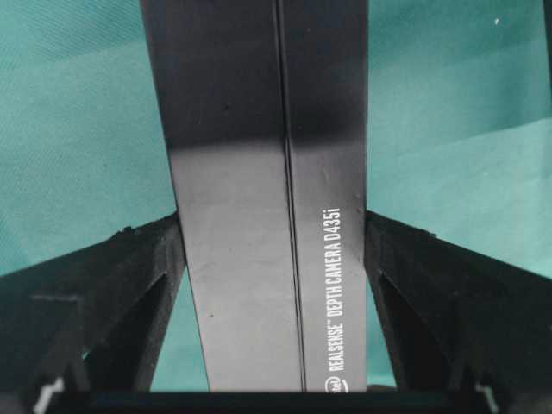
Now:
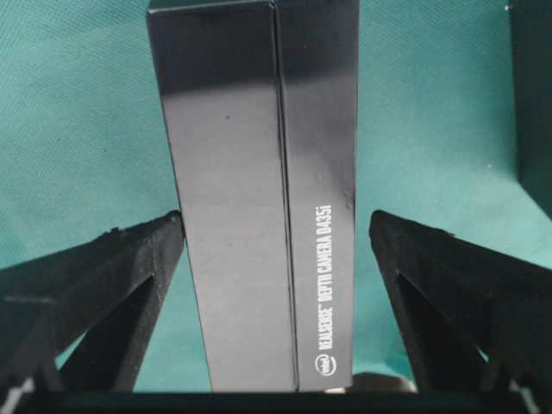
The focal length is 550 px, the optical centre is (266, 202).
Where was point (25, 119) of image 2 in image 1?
[28, 138]
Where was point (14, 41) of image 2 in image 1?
[15, 63]
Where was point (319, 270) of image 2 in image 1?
moved
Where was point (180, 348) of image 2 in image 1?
[185, 359]
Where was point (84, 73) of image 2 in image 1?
[83, 92]
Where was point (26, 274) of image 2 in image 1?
on the gripper
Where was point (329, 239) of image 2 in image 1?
moved
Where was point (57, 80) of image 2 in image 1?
[57, 100]
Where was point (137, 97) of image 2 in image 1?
[135, 114]
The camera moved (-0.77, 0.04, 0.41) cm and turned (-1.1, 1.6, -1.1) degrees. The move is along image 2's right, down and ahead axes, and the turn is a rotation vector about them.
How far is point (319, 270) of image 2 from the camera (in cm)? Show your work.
Match in image 1: it moved, so can't triangulate
Estimated depth: about 16.7 cm
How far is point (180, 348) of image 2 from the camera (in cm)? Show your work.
Match in image 1: (185, 359)
Lens distortion: small
With the camera's turn undone = (185, 359) rotated by (1.1, -1.6, 1.1) degrees = (167, 347)
Parallax in x = 167 - 180 = -13 px
Pixels from centre = 167 - 266 = -99 px
Depth = (focal length * move right - pixels from centre * move ahead) / parallax = (550 * (-0.77) - (-99) * 0.41) / (-13) = (-423.5 - (-40.59)) / (-13) = -382.91 / (-13) = 29.5 cm
